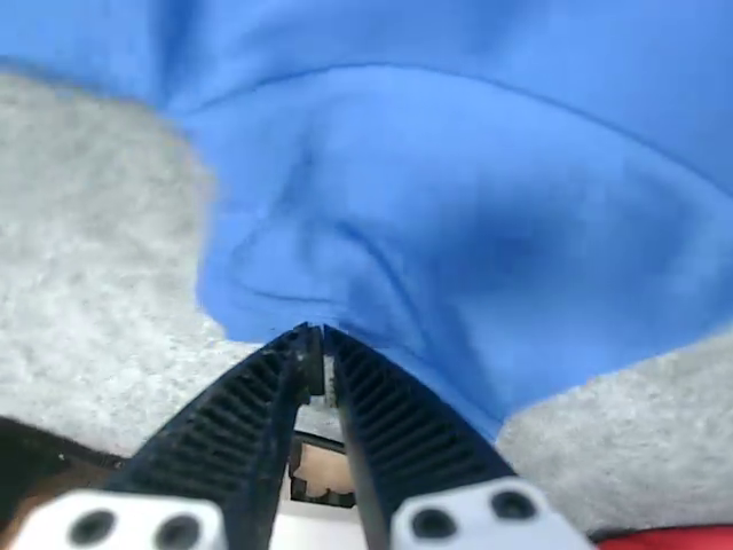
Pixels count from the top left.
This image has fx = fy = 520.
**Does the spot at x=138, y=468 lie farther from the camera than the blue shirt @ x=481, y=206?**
No.

